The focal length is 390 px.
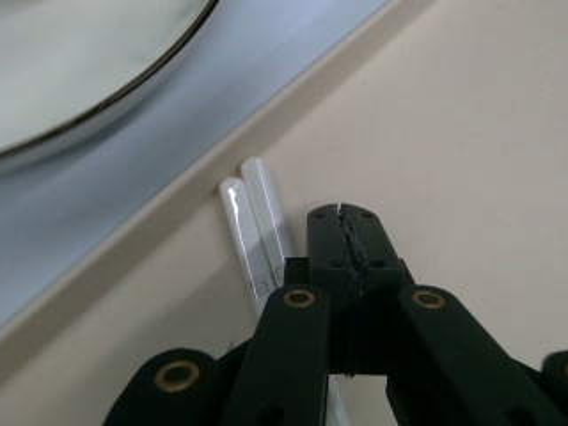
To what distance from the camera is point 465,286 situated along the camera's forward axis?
0.118m

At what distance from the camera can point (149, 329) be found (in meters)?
0.109

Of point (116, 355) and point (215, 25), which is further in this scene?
point (215, 25)

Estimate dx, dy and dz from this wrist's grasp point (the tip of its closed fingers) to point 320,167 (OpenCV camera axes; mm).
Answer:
(-4, -22, 14)

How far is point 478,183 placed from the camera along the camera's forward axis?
0.129m

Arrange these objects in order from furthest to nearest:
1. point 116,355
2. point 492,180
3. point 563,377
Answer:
point 492,180 → point 116,355 → point 563,377

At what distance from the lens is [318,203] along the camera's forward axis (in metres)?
0.123

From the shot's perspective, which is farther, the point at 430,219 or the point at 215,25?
the point at 215,25

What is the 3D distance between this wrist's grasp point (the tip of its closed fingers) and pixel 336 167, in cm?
2.7

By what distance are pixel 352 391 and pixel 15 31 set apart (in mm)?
149

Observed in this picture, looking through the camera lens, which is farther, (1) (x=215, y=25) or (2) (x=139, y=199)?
(1) (x=215, y=25)

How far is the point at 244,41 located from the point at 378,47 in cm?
5.0

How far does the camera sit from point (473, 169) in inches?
5.15

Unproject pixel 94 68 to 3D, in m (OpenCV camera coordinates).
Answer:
(-0.058, -0.045, 0.122)

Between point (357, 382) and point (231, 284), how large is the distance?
44 millimetres

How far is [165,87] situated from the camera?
0.135 m

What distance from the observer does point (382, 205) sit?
4.90 inches

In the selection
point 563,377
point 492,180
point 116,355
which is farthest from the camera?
point 492,180

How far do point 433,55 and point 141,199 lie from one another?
0.388ft

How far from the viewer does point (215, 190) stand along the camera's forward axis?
0.393 ft

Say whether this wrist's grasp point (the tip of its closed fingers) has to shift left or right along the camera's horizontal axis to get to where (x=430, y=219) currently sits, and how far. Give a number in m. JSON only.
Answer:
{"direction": "right", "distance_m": 0.032}

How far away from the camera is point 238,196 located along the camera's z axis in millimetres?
120

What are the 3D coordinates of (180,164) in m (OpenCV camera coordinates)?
(-0.033, -0.016, 0.125)

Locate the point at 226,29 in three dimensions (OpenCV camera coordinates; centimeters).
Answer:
(-2.1, -6.9, 14.5)

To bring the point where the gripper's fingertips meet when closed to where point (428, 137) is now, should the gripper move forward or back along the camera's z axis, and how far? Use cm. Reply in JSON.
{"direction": "forward", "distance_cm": 2.1}

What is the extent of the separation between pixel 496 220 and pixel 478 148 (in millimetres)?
27

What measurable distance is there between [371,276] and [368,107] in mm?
83
